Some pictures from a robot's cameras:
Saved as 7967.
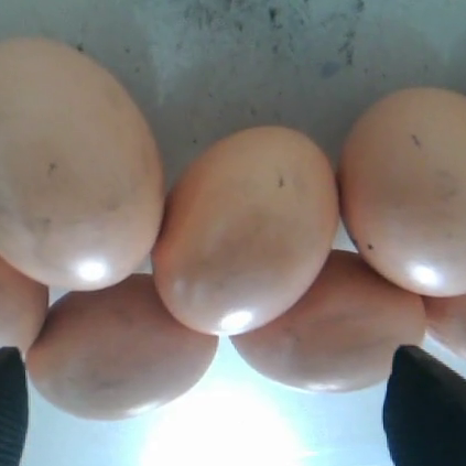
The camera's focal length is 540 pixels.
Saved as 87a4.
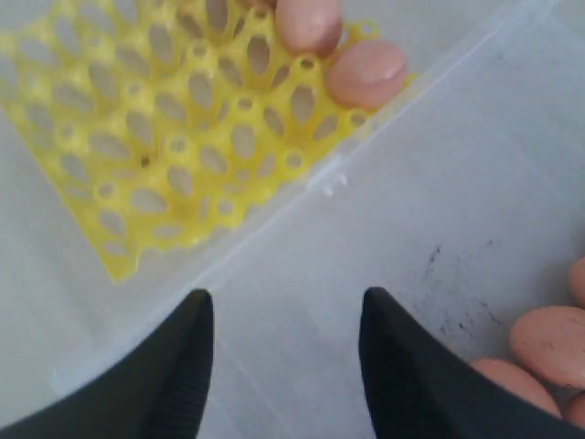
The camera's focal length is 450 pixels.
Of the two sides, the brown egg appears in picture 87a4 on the right.
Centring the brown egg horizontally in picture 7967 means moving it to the right.
